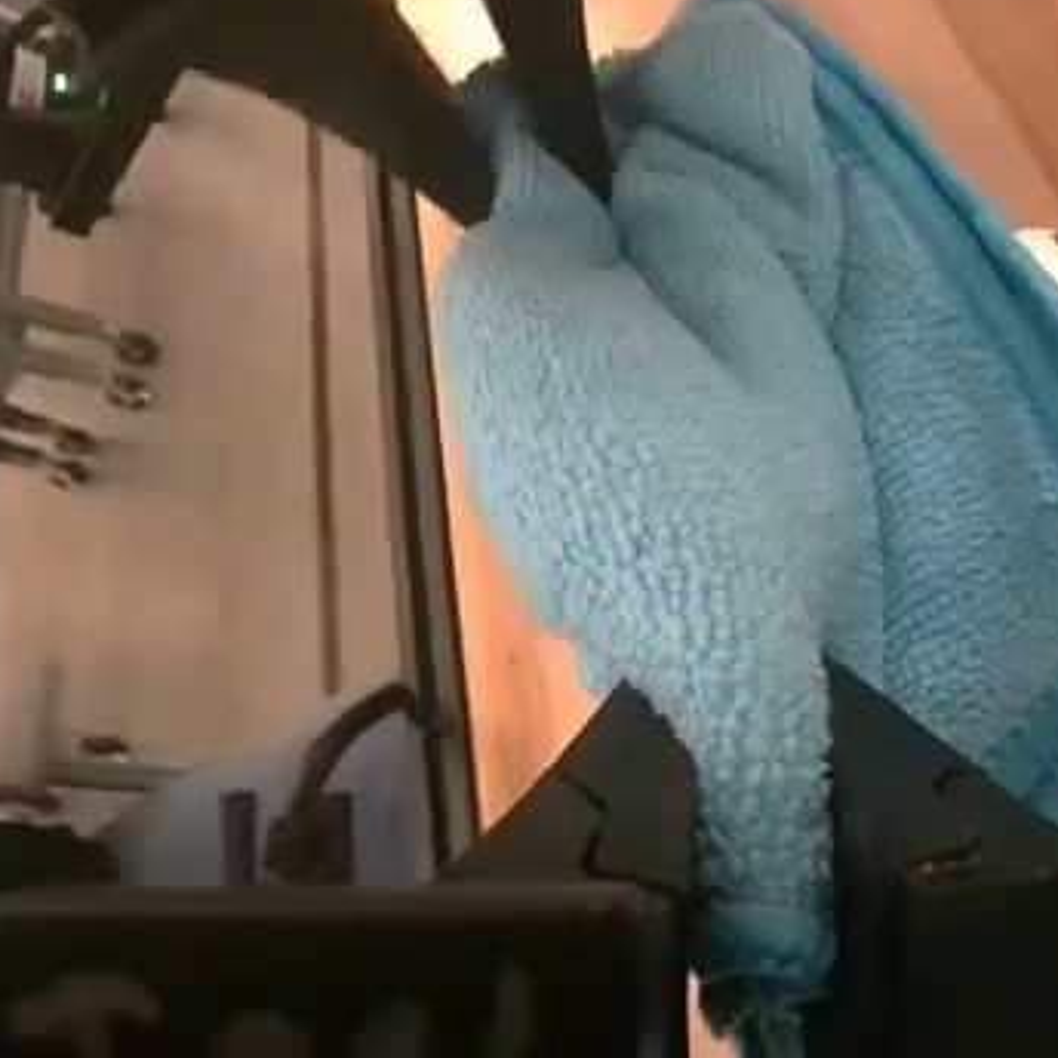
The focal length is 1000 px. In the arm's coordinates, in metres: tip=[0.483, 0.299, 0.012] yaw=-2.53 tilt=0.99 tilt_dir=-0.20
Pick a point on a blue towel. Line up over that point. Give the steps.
Blue towel: pixel (819, 453)
Where the gripper would land: (713, 675)
Error right in the picture ~ 0.017 m
Error up in the picture ~ 0.021 m
Picture right, in the arm's axes = (cos(yaw), sin(yaw)) = (cos(-2.53), sin(-2.53)) = (-0.819, -0.574)
Picture up, in the arm's axes = (-sin(yaw), cos(yaw)) = (0.574, -0.819)
Move = error right * picture right + error up * picture up = 0.017 * (-0.819, -0.574) + 0.021 * (0.574, -0.819) = (-0.002, -0.027) m
Goal = tip + move = (0.483, 0.299) + (-0.002, -0.027) = (0.481, 0.272) m
Length of the move = sqrt((-0.002)**2 + (-0.027)**2) = 0.027 m
Lined up already (within 0.02 m)? 0.027 >= 0.02, so no
